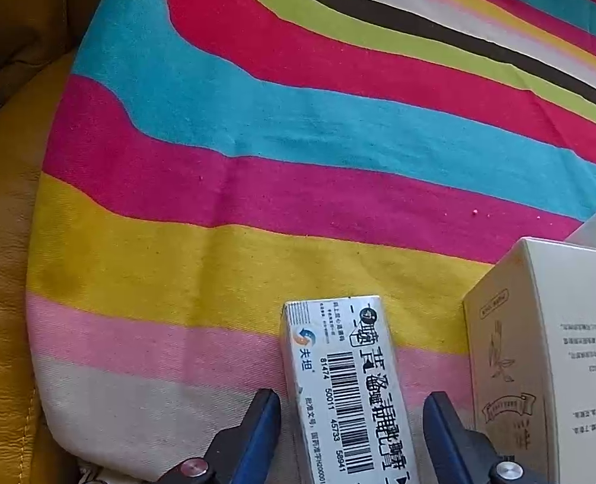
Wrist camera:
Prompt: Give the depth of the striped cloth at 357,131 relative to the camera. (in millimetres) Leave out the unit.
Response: 187

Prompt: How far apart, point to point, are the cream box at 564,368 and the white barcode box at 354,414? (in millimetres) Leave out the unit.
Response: 62

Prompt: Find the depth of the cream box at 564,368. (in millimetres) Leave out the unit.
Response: 76

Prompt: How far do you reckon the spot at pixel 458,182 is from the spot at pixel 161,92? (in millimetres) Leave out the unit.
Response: 155

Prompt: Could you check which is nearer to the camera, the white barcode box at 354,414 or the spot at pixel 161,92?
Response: white barcode box at 354,414

